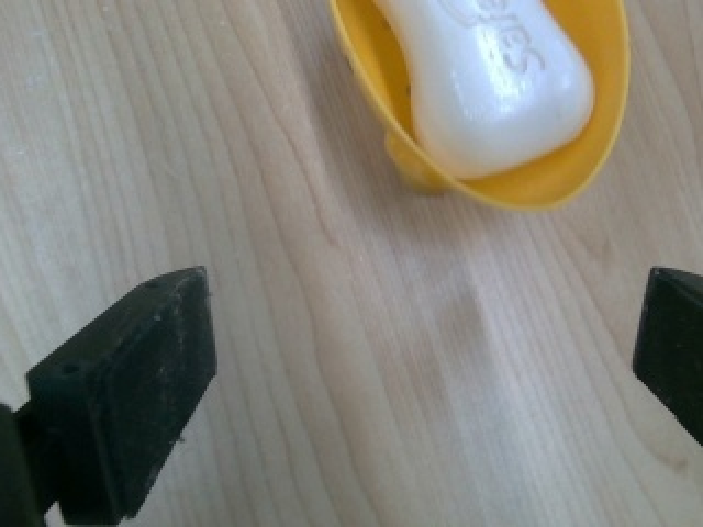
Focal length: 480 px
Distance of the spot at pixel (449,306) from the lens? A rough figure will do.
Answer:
Close to 17 centimeters.
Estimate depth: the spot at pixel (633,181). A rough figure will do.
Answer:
It's 17 centimeters away.
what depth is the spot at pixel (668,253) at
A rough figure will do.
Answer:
I'd say 17 centimeters.
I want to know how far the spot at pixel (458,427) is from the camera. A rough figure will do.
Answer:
About 17 centimeters.
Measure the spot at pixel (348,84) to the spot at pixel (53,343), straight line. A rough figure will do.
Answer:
The distance is about 14 centimeters.
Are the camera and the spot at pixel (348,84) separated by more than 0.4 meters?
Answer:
Nope.
